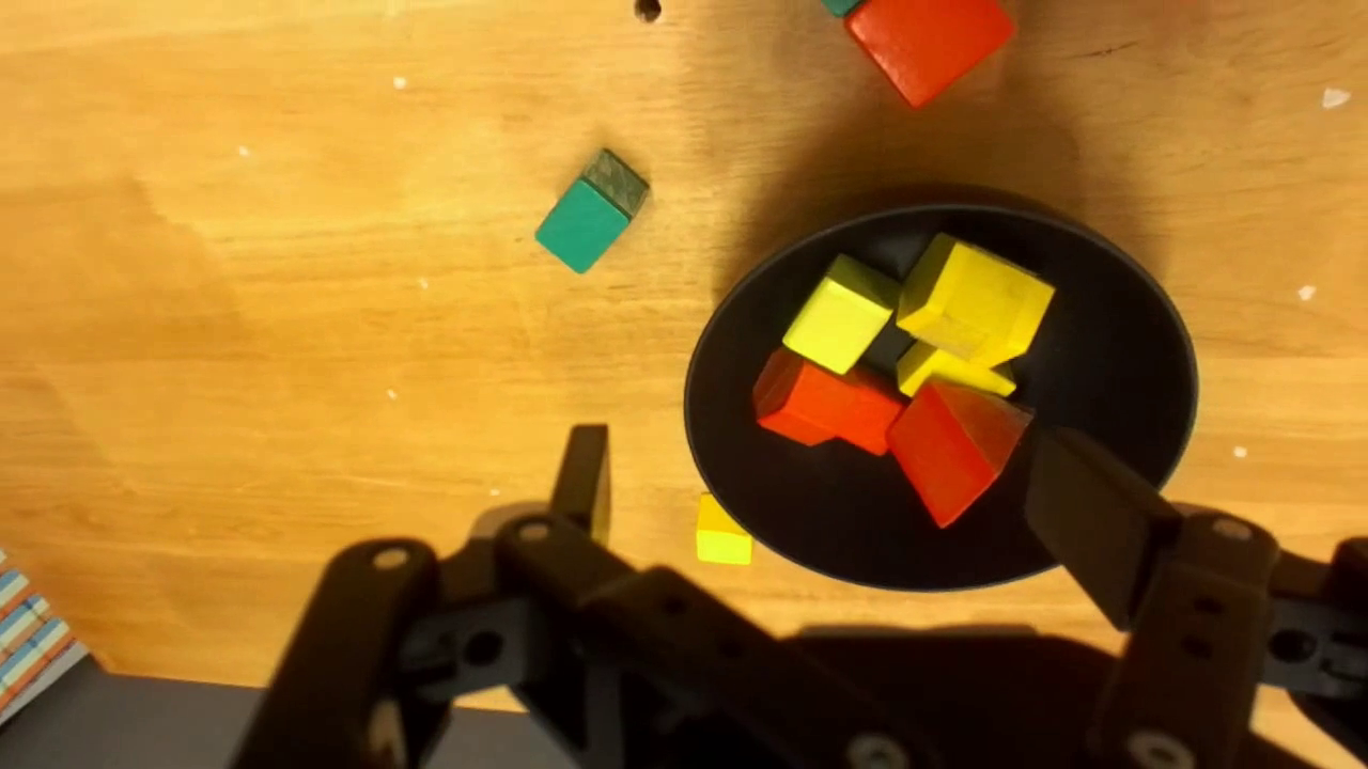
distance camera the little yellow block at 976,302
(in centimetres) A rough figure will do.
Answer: roughly 27 cm
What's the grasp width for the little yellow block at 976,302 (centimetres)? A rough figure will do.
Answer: roughly 5 cm
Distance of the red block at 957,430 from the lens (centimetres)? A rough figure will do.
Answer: roughly 29 cm
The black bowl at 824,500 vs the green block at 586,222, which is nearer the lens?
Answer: the green block
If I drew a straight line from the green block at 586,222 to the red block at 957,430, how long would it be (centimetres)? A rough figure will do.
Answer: roughly 16 cm
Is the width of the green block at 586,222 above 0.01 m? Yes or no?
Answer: yes
